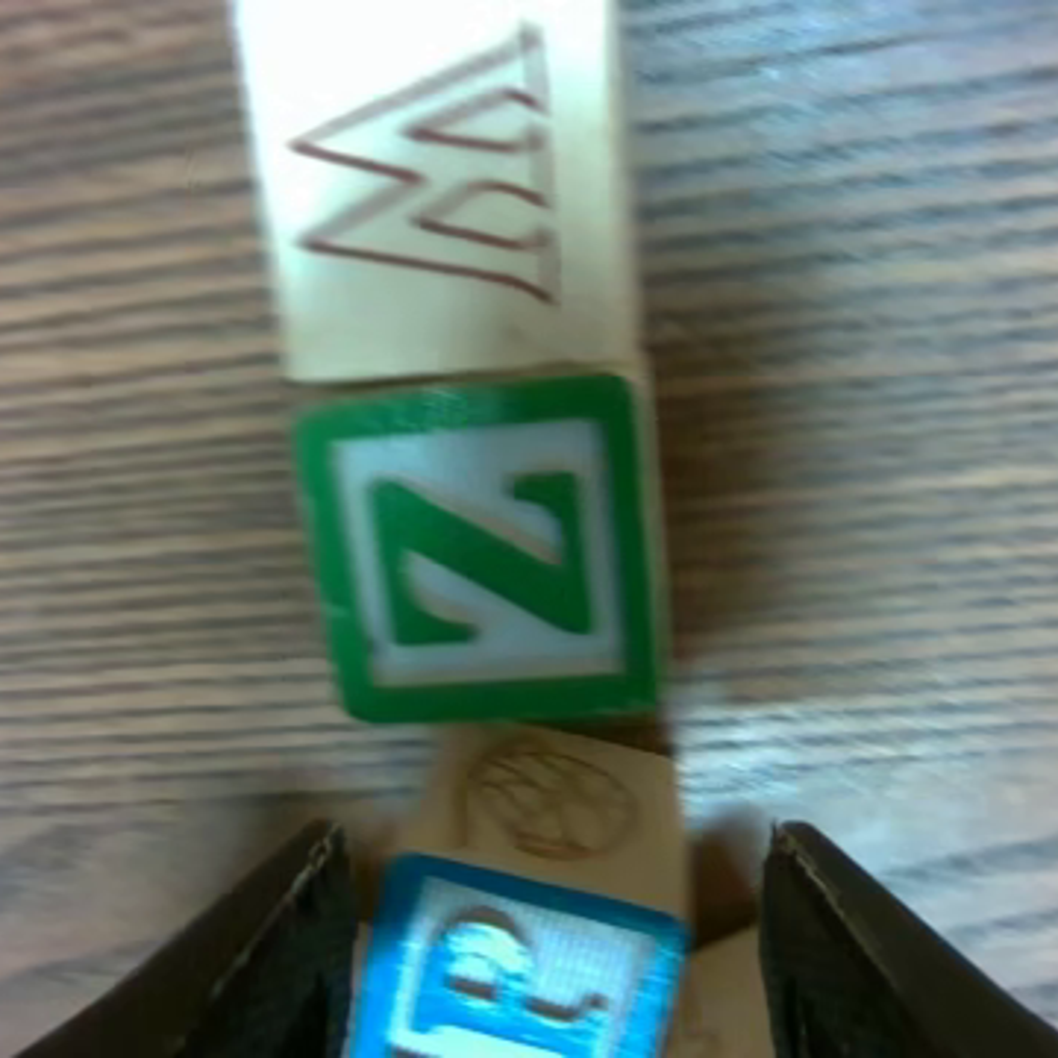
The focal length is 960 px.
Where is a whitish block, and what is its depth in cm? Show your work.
Location: (433, 104)
Endpoints: (259, 192), (626, 180)
Apparent size = sqrt((626 - 259)**2 + (192 - 180)**2) = 367 px
True size ~ 2.9 cm
Depth = focal length * true size / apparent size = 960 * 2.9 / 367 = 7.6 cm
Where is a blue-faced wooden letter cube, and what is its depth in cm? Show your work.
Location: (524, 953)
Endpoints: (386, 893), (683, 893)
Apparent size = 683 - 386 = 297 px
True size ~ 2.9 cm
Depth = focal length * true size / apparent size = 960 * 2.9 / 297 = 9.4 cm
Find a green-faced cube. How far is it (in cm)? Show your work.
Location: (474, 483)
Endpoints: (315, 565), (652, 540)
Apparent size = sqrt((652 - 315)**2 + (565 - 540)**2) = 338 px
True size ~ 3.0 cm
Depth = focal length * true size / apparent size = 960 * 3.0 / 338 = 8.5 cm
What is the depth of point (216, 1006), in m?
0.060
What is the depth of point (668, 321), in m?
0.105
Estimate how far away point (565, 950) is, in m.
0.091
